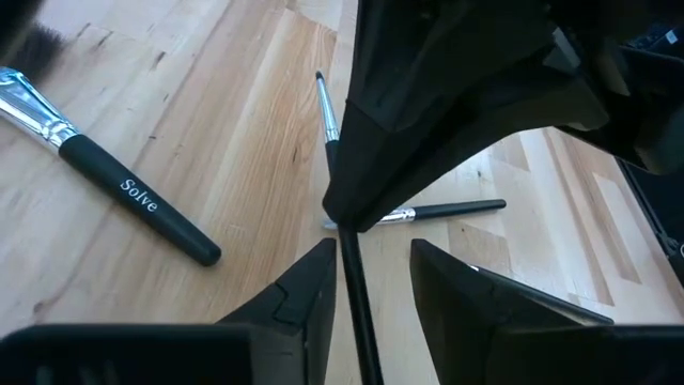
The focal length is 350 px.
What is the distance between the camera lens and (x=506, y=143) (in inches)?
11.31

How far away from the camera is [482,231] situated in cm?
21.7

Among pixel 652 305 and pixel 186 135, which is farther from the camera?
pixel 652 305

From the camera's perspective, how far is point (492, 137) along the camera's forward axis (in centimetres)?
10.2

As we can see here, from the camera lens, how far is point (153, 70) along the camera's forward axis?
18.0 centimetres

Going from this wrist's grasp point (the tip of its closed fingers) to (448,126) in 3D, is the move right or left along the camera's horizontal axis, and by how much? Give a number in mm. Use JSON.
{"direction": "right", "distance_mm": 20}

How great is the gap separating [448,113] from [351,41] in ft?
0.650

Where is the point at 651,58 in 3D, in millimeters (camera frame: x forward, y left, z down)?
(111, -100, -45)

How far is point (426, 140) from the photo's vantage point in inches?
4.07

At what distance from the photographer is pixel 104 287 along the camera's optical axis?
4.72 inches

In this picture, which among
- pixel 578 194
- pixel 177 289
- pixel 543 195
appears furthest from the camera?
pixel 578 194

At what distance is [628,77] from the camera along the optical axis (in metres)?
0.109

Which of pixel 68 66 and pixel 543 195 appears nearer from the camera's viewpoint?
pixel 68 66

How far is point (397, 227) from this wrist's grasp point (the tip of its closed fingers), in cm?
8.2

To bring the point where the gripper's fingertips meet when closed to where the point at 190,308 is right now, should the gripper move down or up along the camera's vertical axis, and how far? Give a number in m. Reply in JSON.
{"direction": "down", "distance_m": 0.023}

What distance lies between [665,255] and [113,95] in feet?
1.384

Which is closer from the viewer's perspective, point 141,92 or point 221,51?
point 141,92

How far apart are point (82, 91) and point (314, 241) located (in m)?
0.126

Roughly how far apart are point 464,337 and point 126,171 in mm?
133

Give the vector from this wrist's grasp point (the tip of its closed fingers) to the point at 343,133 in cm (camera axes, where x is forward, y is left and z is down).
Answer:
(0.0, 1.0, -3.9)

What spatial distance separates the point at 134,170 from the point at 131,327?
133mm

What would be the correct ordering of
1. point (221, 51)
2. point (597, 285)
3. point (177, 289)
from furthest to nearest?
1. point (597, 285)
2. point (221, 51)
3. point (177, 289)

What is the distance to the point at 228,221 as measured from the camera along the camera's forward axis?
0.498ft

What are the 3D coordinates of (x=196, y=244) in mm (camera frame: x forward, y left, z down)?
(133, 57, 19)

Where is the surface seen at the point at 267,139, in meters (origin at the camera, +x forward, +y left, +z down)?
(0.186, 0.041, -0.030)

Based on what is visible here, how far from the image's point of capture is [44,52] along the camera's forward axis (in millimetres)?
158

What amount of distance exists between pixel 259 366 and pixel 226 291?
107 millimetres
